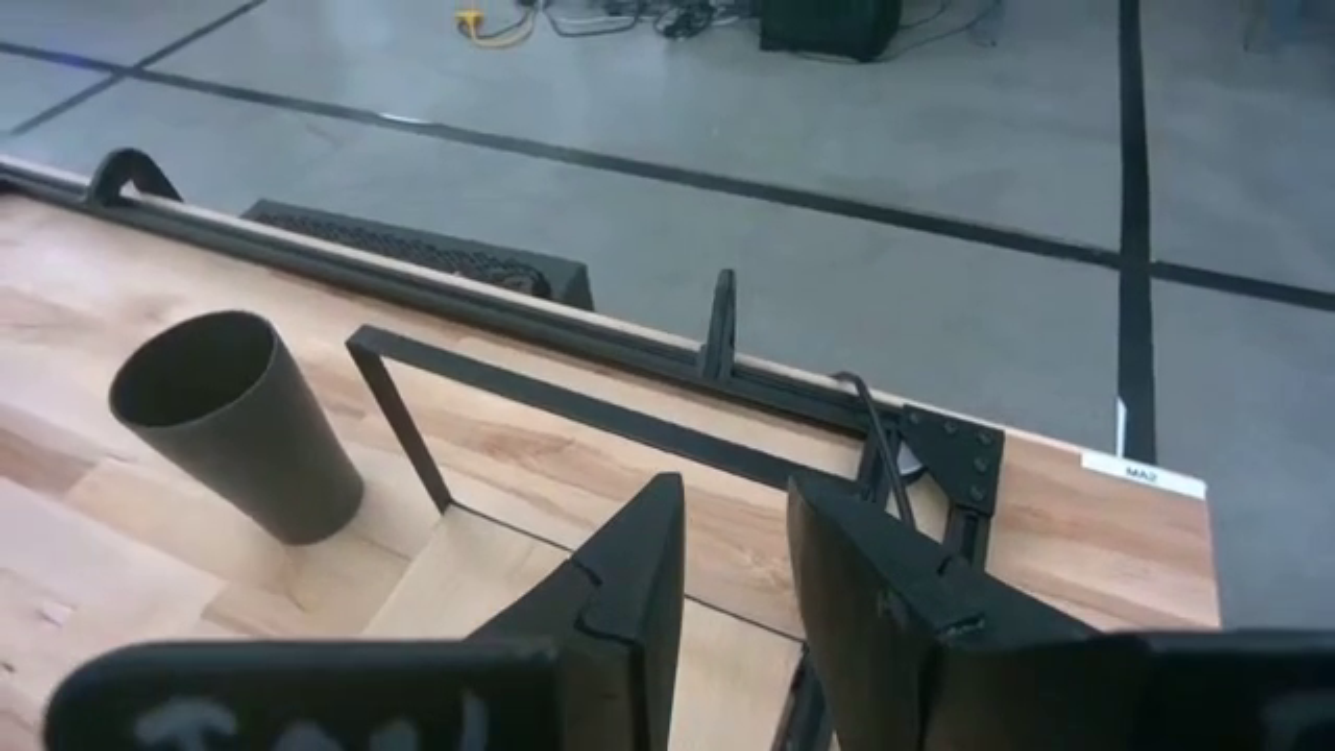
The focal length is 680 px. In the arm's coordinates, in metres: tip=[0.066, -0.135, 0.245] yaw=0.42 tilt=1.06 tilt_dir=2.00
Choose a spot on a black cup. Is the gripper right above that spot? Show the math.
Black cup: pixel (234, 414)
Where the gripper would land: below the picture
Gap right in the picture ≈ -0.215 m
Gap up in the picture ≈ 0.130 m
Picture right, in the arm's axes = (cos(yaw), sin(yaw)) = (cos(0.42), sin(0.42)) = (0.913, 0.408)
Picture up, in the arm's axes = (-sin(yaw), cos(yaw)) = (-0.408, 0.913)
Move = gap right × picture right + gap up × picture up = -0.215 × (0.913, 0.408) + 0.130 × (-0.408, 0.913) = (-0.249, 0.031) m
Target = tip + move = (0.066, -0.135) + (-0.249, 0.031) = (-0.183, -0.104) m
Distance to move = √((-0.249)² + 0.031²) = 0.251 m
Lined up (within 0.02 m)? 0.251 ≥ 0.02, so no
